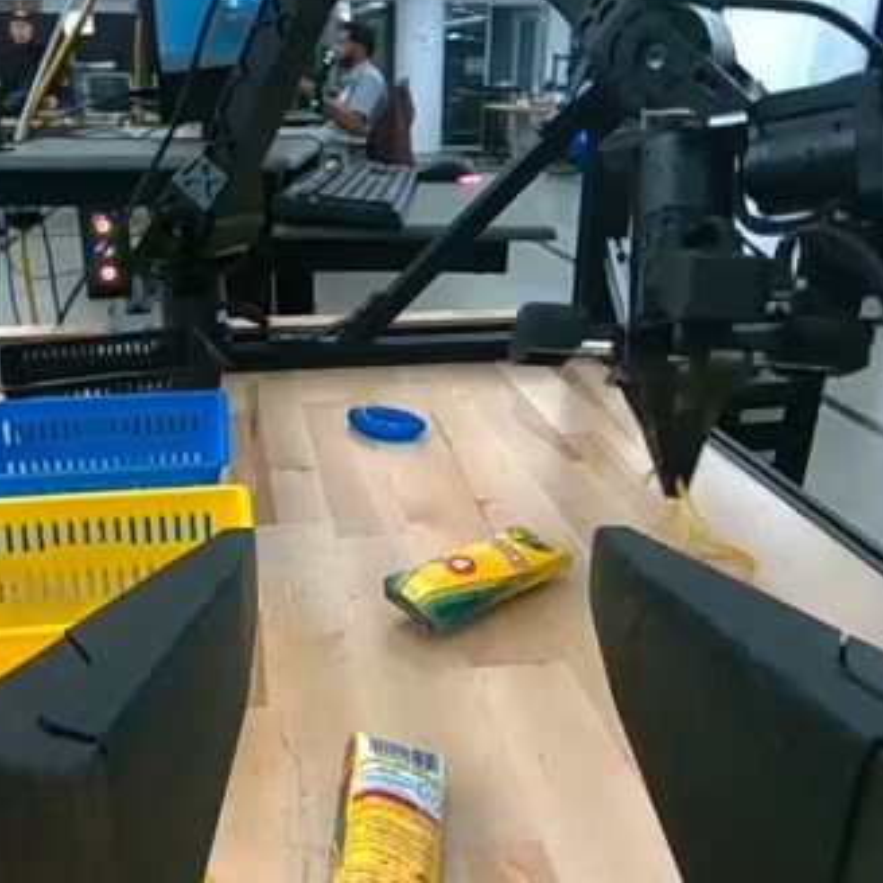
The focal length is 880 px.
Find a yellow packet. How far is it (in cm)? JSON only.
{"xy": [394, 773], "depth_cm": 28.7}
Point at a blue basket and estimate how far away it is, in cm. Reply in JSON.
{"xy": [30, 448], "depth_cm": 53.2}
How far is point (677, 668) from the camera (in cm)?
8.5
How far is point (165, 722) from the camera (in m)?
0.069
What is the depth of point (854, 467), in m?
2.501
